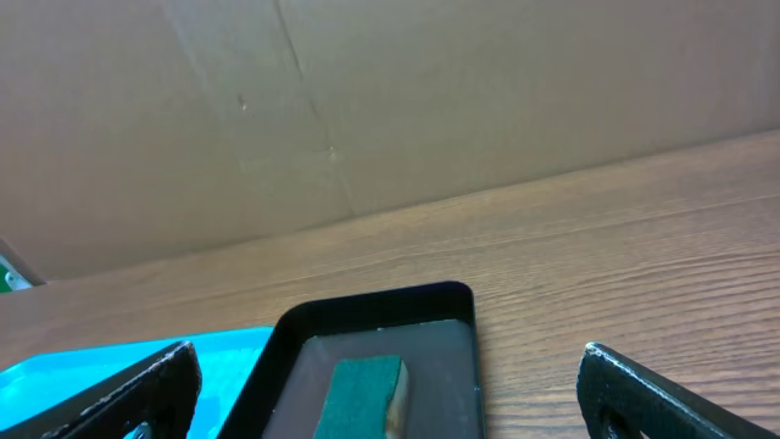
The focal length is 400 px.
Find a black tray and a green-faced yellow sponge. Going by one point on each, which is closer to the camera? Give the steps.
Black tray: pixel (436, 348), depth ≈ 34.7 cm
Green-faced yellow sponge: pixel (363, 410), depth ≈ 27.0 cm
Compare the depths: 27.0 < 34.7
Answer: green-faced yellow sponge
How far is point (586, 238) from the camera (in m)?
0.433
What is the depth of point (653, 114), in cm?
54.7
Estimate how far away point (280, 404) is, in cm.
33.8
